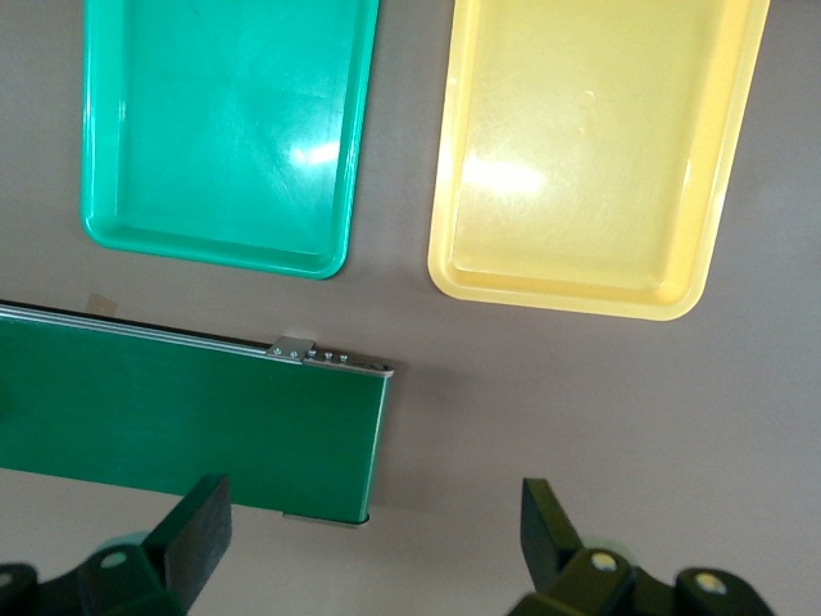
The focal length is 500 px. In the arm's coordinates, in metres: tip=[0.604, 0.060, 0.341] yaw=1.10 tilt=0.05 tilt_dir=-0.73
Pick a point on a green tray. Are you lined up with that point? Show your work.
Green tray: at (223, 112)
Spot straight below the gripper: (404, 314)
Error right in the picture ≈ -0.169 m
Error up in the picture ≈ 0.197 m
Picture right, in the arm's axes = (cos(yaw), sin(yaw)) = (cos(1.10), sin(1.10)) = (0.454, 0.891)
Picture up, in the arm's axes = (-sin(yaw), cos(yaw)) = (-0.891, 0.454)
Move = error right × picture right + error up × picture up = -0.169 × (0.454, 0.891) + 0.197 × (-0.891, 0.454) = (-0.252, -0.061) m
Target = tip + move = (0.604, 0.060) + (-0.252, -0.061) = (0.352, -0.001) m
Length of the move = √((-0.252)² + (-0.061)²) = 0.259 m
Lined up (within 0.02 m)? 0.259 ≥ 0.02, so no
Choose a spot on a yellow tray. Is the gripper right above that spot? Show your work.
Yellow tray: at (594, 112)
Spot straight below the gripper: (404, 314)
Error right in the picture ≈ 0.182 m
Error up in the picture ≈ 0.192 m
Picture right, in the arm's axes = (cos(yaw), sin(yaw)) = (cos(1.10), sin(1.10)) = (0.454, 0.891)
Picture up, in the arm's axes = (-sin(yaw), cos(yaw)) = (-0.891, 0.454)
Move = error right × picture right + error up × picture up = 0.182 × (0.454, 0.891) + 0.192 × (-0.891, 0.454) = (-0.088, 0.249) m
Target = tip + move = (0.604, 0.060) + (-0.088, 0.249) = (0.516, 0.309) m
Length of the move = √((-0.088)² + 0.249²) = 0.264 m
Lined up (within 0.02 m)? 0.264 ≥ 0.02, so no
